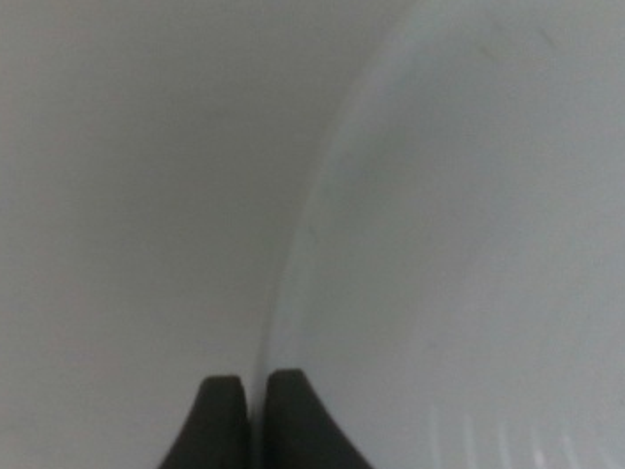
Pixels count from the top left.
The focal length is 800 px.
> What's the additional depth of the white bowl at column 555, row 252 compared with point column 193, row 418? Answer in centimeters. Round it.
Roughly 5 centimetres.
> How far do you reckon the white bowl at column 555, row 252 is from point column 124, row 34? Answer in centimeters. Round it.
Roughly 16 centimetres.
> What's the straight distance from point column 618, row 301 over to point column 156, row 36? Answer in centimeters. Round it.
Roughly 16 centimetres.
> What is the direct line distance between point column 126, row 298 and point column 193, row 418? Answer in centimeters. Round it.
Roughly 14 centimetres.
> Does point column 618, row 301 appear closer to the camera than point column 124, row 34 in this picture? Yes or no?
Yes.
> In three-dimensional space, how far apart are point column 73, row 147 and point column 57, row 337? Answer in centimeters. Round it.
Roughly 6 centimetres.
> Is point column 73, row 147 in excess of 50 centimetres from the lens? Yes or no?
No.
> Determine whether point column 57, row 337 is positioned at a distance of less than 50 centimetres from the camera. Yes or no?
Yes.
